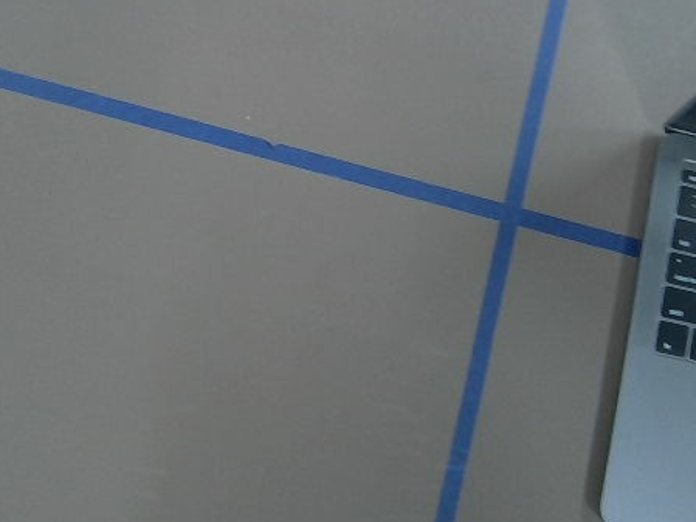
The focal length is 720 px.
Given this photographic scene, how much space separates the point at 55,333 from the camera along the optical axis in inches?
14.16

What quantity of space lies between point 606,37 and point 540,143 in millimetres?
73

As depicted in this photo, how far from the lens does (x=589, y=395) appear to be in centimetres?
39.0

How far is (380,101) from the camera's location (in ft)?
1.266

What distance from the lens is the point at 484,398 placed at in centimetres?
38.3

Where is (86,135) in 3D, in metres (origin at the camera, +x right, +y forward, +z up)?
(-0.136, 0.367, 0.065)

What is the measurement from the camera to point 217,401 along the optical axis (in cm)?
36.7

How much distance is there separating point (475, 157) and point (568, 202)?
0.057 m

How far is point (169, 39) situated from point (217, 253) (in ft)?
0.383

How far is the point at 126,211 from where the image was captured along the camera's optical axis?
367mm

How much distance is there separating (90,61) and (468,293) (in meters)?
0.234

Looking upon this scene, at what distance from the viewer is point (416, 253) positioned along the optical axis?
0.383m

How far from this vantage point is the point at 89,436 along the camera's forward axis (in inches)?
14.12

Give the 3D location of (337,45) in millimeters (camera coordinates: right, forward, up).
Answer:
(-6, 385, 116)

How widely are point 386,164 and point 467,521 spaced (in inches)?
7.49

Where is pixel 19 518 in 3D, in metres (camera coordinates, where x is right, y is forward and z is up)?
(-0.162, 0.353, -0.127)

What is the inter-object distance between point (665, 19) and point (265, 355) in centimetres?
29.2

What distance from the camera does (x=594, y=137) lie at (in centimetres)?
39.9

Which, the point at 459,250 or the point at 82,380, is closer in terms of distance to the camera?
the point at 82,380
